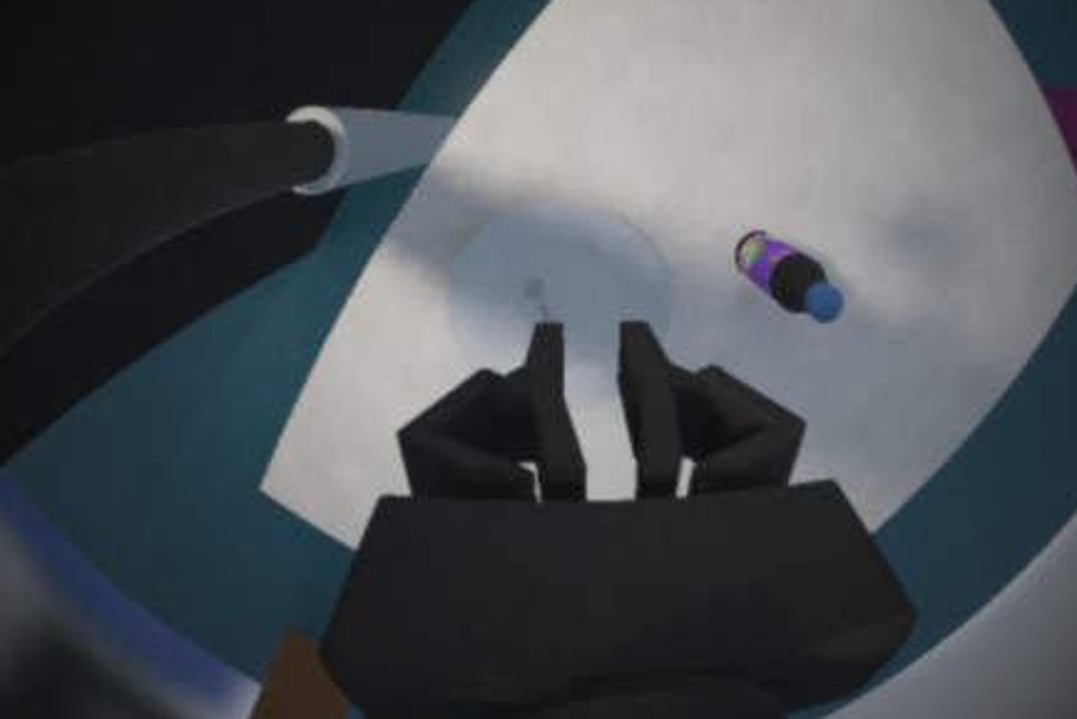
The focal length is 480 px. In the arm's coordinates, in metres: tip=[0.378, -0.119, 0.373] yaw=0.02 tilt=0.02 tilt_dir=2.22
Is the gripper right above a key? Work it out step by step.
Key: at (536, 294)
Going straight down, the gripper lands at: (575, 210)
Error right in the image ≈ -0.039 m
Error up in the image ≈ -0.087 m
Image right, in the arm's axes = (cos(yaw), sin(yaw)) = (cos(0.02), sin(0.02)) = (1.000, 0.020)
Image up, in the arm's axes = (-sin(yaw), cos(yaw)) = (-0.020, 1.000)
Move = error right * image right + error up * image up = -0.039 * (1.000, 0.020) + (-0.087) * (-0.020, 1.000) = (-0.037, -0.088) m
New position = tip + move = (0.378, -0.119) + (-0.037, -0.088) = (0.341, -0.207) m
Distance to move = sqrt((-0.037)^2 + (-0.088)^2) = 0.095 m
Lined up (within 0.02 m)? 0.095 >= 0.02, so no
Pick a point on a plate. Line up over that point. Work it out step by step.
Plate: at (575, 282)
Going straight down, the gripper lands at: (575, 210)
Error right in the image ≈ 0.000 m
Error up in the image ≈ -0.075 m
Image right, in the arm's axes = (cos(yaw), sin(yaw)) = (cos(0.02), sin(0.02)) = (1.000, 0.020)
Image up, in the arm's axes = (-sin(yaw), cos(yaw)) = (-0.020, 1.000)
Move = error right * image right + error up * image up = 0.000 * (1.000, 0.020) + (-0.075) * (-0.020, 1.000) = (0.002, -0.075) m
New position = tip + move = (0.378, -0.119) + (0.002, -0.075) = (0.380, -0.194) m
Distance to move = sqrt(0.002^2 + (-0.075)^2) = 0.075 m
Lined up before the move (within 0.02 m)? 0.075 >= 0.02, so no
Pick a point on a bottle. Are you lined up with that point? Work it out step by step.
Bottle: at (789, 277)
Going straight down, the gripper lands at: (575, 210)
Error right in the image ≈ 0.173 m
Error up in the image ≈ -0.033 m
Image right, in the arm's axes = (cos(yaw), sin(yaw)) = (cos(0.02), sin(0.02)) = (1.000, 0.020)
Image up, in the arm's axes = (-sin(yaw), cos(yaw)) = (-0.020, 1.000)
Move = error right * image right + error up * image up = 0.173 * (1.000, 0.020) + (-0.033) * (-0.020, 1.000) = (0.174, -0.030) m
New position = tip + move = (0.378, -0.119) + (0.174, -0.030) = (0.552, -0.149) m
Distance to move = sqrt(0.174^2 + (-0.030)^2) = 0.177 m
Lined up (within 0.02 m)? 0.177 >= 0.02, so no
